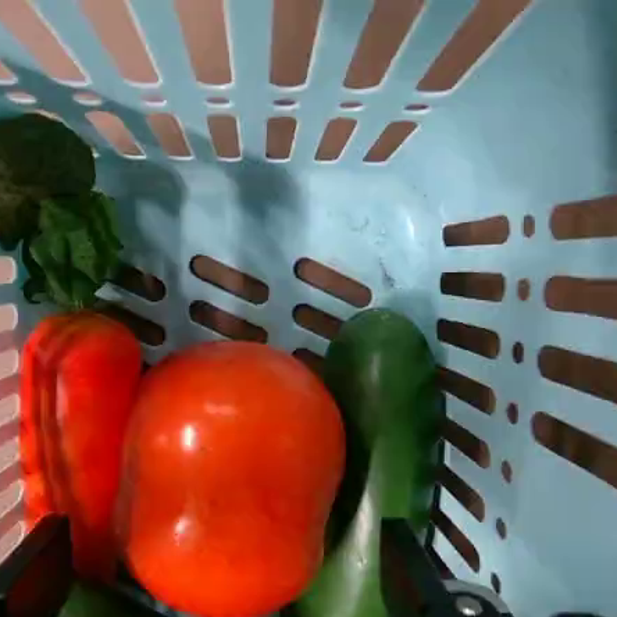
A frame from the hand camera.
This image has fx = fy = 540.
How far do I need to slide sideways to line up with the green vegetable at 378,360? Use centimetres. right by 4.9 centimeters
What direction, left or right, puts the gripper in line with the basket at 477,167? right
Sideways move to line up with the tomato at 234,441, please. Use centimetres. right by 0.2 centimeters
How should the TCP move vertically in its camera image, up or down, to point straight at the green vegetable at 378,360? up
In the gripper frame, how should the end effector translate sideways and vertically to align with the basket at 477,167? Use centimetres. right by 7.6 centimeters and up by 10.5 centimeters
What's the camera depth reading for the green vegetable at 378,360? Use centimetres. 18.4 centimeters
